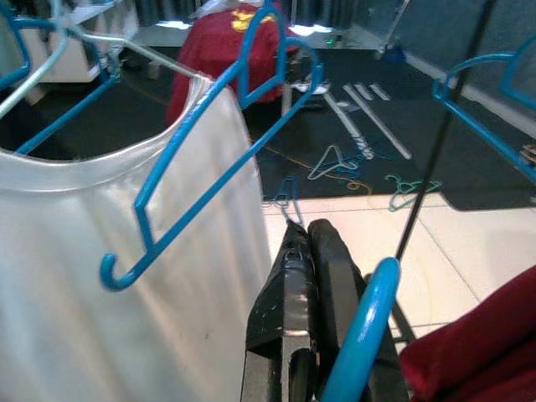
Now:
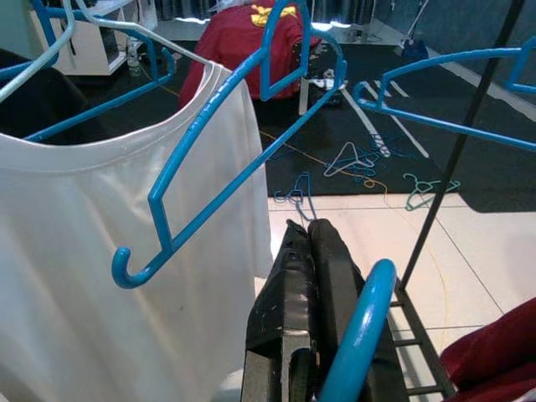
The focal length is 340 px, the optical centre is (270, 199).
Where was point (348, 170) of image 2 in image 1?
[332, 173]
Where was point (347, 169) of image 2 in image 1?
[331, 172]
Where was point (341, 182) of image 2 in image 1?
[325, 186]
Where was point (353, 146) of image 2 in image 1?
[336, 149]
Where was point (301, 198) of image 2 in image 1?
[286, 202]
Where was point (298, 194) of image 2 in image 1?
[283, 198]
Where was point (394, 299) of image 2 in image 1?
hidden
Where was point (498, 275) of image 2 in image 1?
[479, 271]
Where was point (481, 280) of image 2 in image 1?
[464, 277]
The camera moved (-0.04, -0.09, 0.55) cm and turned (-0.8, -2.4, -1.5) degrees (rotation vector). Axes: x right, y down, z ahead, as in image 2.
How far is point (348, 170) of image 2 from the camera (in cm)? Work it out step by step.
In image 1: (332, 173)
Lens distortion: small
With the camera's turn undone = (332, 173) rotated by (0.8, 2.4, 1.5) degrees = (348, 170)
Parallax in x = 348 - 348 = 0 px, too small to triangulate
Depth by eye ~ 146.2 cm
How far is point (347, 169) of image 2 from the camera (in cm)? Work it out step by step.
In image 1: (331, 172)
Lens distortion: small
With the camera's turn undone = (331, 172) rotated by (0.8, 2.4, 1.5) degrees = (347, 169)
Parallax in x = 347 - 347 = 0 px, too small to triangulate
Depth by eye ~ 146.7 cm
